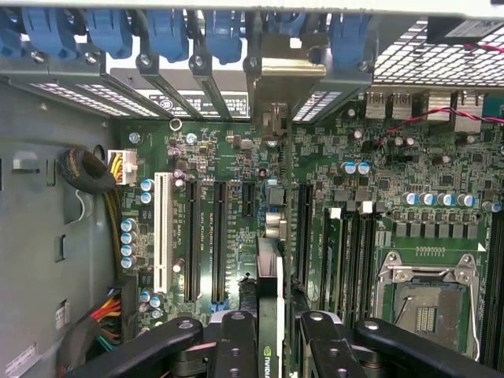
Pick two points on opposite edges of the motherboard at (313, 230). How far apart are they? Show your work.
Real size ≈ 26.9 cm
Endpoints: (124, 220), (490, 240)
Apparent size = √((490 - 124)² + (240 - 220)²) = 367 px
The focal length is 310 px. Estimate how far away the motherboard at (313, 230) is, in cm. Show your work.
Depth = focal length × real size / apparent size = 310 × 26.9 / 367 = 22.7 cm
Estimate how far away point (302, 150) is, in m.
0.23
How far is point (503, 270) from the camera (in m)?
0.23
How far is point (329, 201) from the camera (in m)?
0.23
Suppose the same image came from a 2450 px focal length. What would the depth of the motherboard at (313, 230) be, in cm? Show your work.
Depth = focal length × real size / apparent size = 2450 × 26.9 / 367 = 179.6 cm
